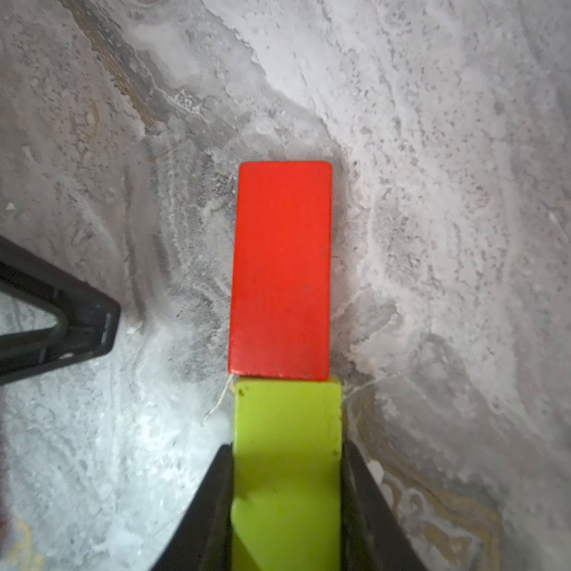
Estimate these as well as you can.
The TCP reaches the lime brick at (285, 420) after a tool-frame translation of 0 cm to the left, 2 cm up and 0 cm back.
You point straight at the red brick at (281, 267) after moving 0 cm to the left and 5 cm up.
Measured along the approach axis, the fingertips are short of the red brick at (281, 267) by 2 cm.
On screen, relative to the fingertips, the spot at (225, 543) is lower.
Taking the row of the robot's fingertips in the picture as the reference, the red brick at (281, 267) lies above it.
